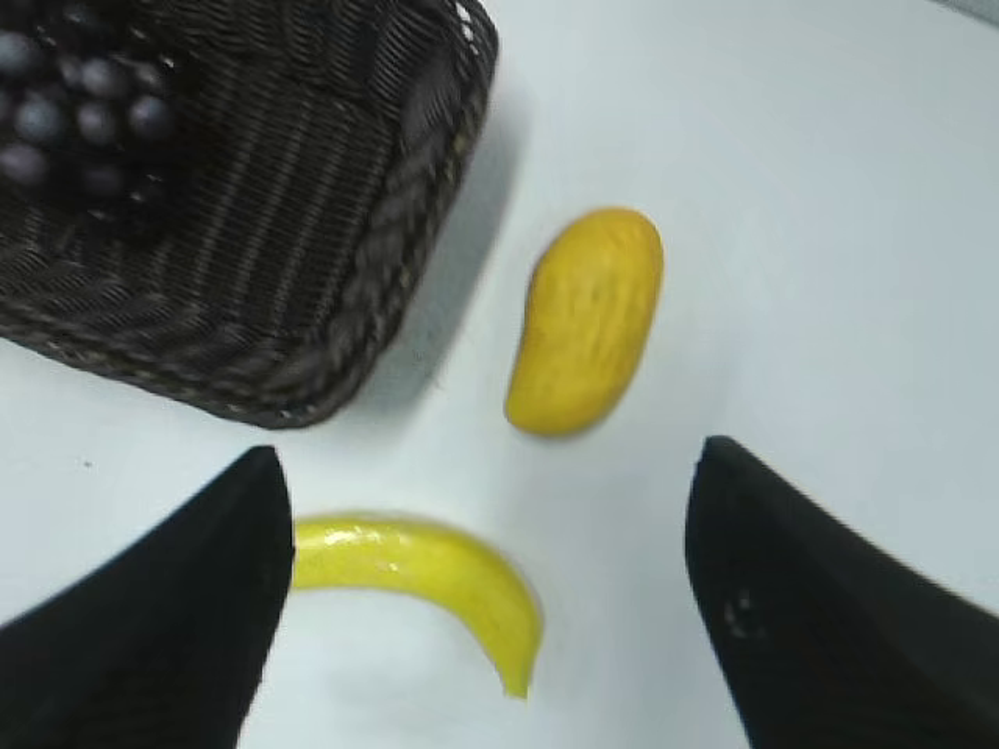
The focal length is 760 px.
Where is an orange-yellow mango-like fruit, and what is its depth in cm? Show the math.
Location: (586, 320)
Endpoints: (551, 437), (619, 208)
Size in pixels = sqrt((619 - 551)^2 + (437 - 208)^2) = 239 px
True size ≈ 10.6 cm
Depth = focal length * true size / size in pixels = 760 * 10.6 / 239 = 33.7 cm
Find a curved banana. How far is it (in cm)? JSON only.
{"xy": [437, 576], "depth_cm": 34.0}
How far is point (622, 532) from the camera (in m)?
0.379
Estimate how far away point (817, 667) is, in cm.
8.1
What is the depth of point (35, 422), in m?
0.360
